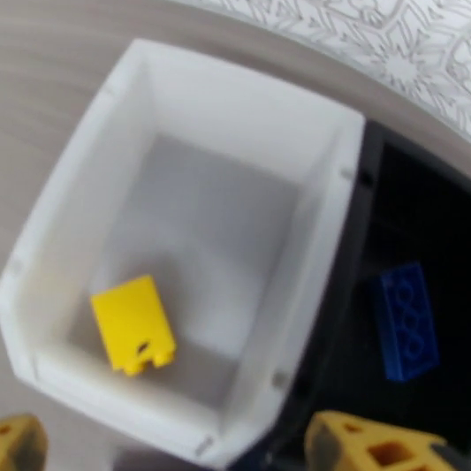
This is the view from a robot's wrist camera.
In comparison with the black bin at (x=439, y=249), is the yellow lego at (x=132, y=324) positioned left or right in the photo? left
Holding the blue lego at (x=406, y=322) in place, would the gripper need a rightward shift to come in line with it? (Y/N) Y
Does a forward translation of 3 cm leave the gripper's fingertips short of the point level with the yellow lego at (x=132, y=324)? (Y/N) Y
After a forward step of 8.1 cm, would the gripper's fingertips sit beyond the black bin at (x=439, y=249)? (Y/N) N
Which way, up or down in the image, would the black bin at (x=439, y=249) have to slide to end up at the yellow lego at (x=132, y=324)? down
